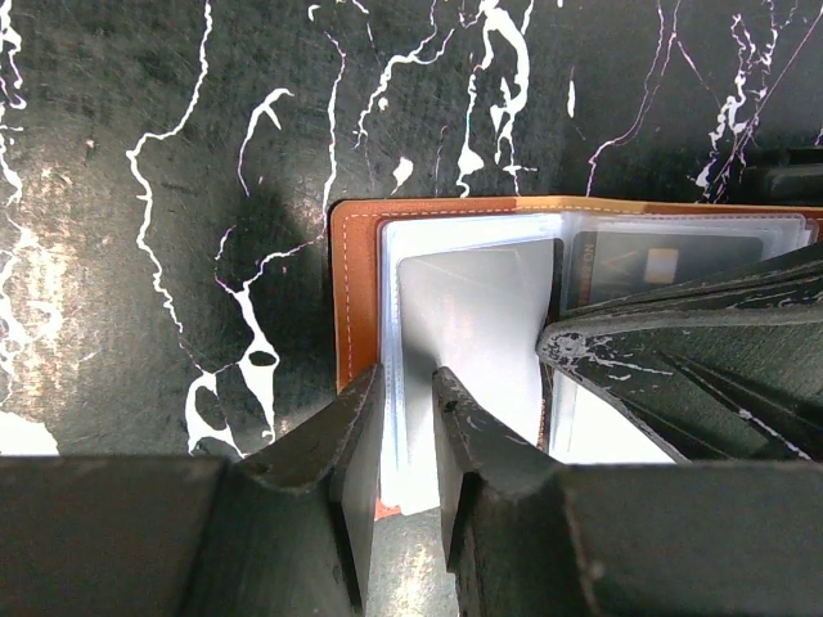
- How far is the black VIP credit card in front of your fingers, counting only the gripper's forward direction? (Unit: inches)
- 1.2 inches
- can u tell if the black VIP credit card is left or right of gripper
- right
